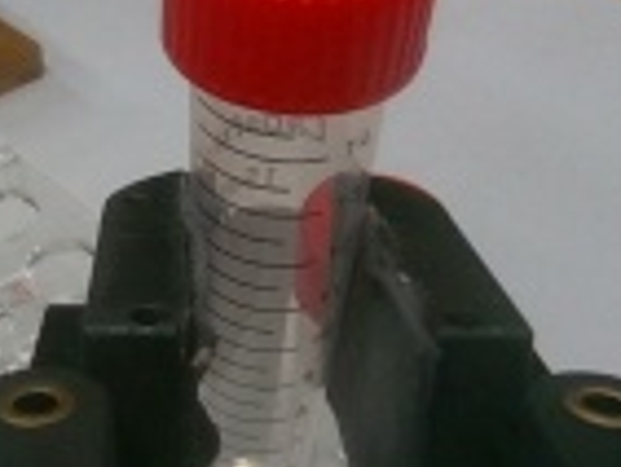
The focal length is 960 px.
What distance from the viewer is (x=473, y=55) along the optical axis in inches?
16.43

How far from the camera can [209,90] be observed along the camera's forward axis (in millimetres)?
64

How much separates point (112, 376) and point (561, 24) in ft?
1.322

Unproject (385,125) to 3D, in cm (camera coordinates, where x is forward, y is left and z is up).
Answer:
(37.1, -2.7, 4.1)

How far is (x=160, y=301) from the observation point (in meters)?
0.077

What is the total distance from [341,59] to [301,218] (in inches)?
0.66

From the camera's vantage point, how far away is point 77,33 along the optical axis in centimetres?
40.5

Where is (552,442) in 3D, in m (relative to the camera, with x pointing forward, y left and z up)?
(0.071, -0.017, -0.015)

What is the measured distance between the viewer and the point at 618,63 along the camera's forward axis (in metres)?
0.420

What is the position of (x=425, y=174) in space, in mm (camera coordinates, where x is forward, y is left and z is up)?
(350, -39, 21)

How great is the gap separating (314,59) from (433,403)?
3.1 cm

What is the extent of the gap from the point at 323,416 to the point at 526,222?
0.254 m

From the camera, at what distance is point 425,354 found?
0.251 feet

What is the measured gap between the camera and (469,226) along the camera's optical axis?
1.079 ft

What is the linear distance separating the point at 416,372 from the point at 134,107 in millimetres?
305

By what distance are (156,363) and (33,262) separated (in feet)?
0.439

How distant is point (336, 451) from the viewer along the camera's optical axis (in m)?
0.093

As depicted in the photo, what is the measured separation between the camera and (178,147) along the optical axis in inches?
13.76
